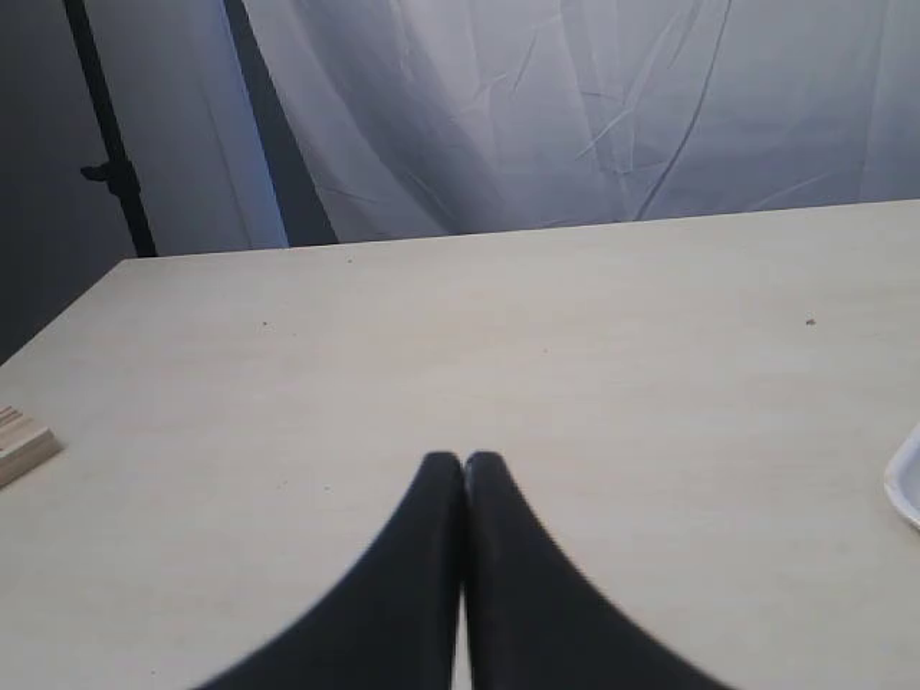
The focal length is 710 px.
- find the forward offset of the wooden block @ (26,442) from the fingertips along the tool axis
Reply in plain English.
- The forward distance from the fingertips along the tool axis to the wooden block @ (26,442) is 26.6 centimeters.
- What side-to-side motion aligns the claw with the wooden block @ (26,442)? Reply in plain English.
- Seen from the wrist camera, the wooden block @ (26,442) is offset from the fingertips by 25.5 centimeters left.
